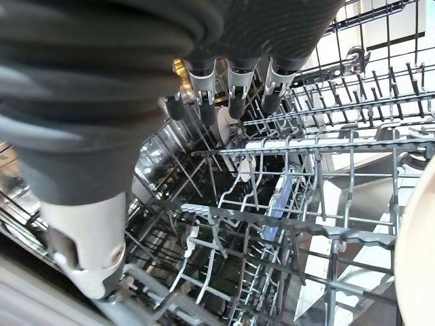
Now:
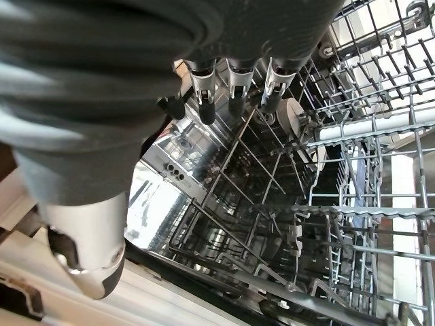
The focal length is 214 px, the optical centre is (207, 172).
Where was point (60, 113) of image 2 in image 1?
on the gripper
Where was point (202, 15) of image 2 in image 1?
on the gripper
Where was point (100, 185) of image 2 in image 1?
on the gripper
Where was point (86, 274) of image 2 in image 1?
on the gripper
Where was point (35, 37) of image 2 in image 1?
on the gripper
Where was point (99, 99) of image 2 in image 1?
on the gripper
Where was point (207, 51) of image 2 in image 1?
on the gripper
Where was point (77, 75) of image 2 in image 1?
on the gripper
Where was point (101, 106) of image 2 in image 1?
on the gripper
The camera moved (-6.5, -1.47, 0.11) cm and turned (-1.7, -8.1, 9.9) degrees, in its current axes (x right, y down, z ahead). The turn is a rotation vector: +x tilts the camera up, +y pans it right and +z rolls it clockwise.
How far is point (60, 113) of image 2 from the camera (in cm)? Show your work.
Match in image 1: it moves with the camera, so can't triangulate
Estimated depth ≈ 4.7 cm
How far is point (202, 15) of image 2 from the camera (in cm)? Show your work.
Match in image 1: it moves with the camera, so can't triangulate
Estimated depth ≈ 5.4 cm
